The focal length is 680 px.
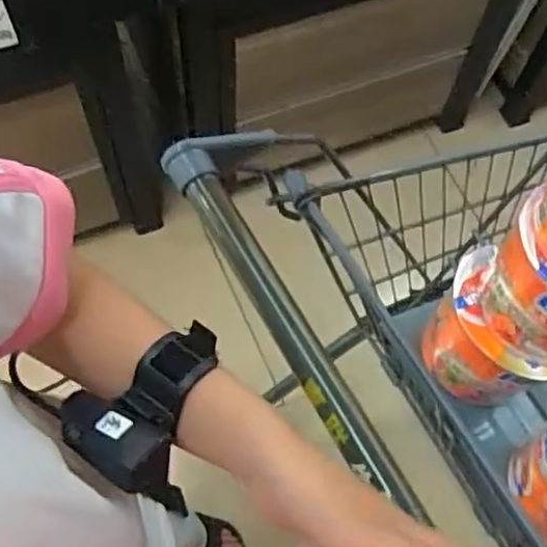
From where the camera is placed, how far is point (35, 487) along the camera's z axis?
28.6 cm

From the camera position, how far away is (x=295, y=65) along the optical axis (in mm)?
1271

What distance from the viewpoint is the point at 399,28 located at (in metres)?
1.28

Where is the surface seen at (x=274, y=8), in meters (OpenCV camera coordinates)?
(0.002, -0.385, 1.035)

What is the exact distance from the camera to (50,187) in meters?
0.37

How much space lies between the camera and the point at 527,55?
1.68 meters

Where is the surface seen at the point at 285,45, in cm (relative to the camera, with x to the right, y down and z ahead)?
(2.2, -39.1, 121.4)

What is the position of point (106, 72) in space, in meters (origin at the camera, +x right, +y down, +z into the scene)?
(-0.257, -0.306, 1.075)

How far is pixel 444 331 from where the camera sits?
673 mm

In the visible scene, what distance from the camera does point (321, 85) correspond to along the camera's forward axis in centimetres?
134.6

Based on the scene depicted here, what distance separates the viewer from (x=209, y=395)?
14.73 inches

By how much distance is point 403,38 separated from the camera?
4.273 feet

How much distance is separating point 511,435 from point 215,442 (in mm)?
438
